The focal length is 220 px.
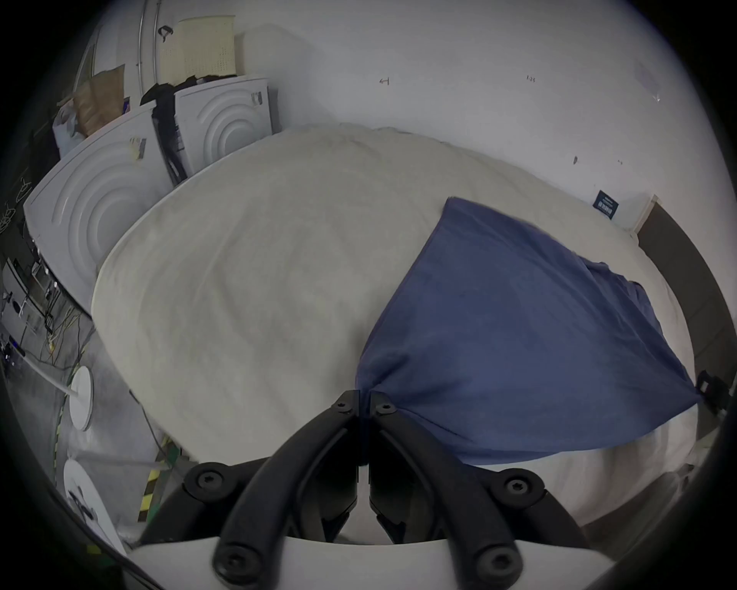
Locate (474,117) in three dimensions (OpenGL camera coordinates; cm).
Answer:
(47.4, 80.4, -68.9)

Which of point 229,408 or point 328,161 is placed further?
point 328,161

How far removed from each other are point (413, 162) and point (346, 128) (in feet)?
1.648

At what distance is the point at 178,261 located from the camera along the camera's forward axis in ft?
0.841

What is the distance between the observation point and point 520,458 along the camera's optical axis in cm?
12.5

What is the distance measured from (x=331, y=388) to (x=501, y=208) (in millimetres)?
463

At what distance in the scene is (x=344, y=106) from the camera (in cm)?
83.3

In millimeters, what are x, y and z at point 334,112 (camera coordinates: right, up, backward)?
(-179, 958, -867)

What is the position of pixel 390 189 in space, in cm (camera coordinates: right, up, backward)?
(4.1, 20.0, -37.8)

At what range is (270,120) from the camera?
857mm

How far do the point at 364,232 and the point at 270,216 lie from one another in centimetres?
16.1

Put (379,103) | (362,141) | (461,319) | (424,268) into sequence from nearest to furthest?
(461,319) < (424,268) < (362,141) < (379,103)

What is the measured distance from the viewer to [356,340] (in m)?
0.202

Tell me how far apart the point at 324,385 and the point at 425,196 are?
0.356 m

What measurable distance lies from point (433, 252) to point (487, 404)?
18.8 centimetres

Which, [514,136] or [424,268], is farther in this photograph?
[514,136]

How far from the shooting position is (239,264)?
0.253 m

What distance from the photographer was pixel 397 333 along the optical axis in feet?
0.625

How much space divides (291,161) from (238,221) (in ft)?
0.908

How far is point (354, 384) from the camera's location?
177mm

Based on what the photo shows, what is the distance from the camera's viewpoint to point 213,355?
0.590ft

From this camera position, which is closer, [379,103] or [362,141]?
[362,141]

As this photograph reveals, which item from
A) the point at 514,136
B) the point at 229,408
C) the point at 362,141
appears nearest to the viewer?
the point at 229,408
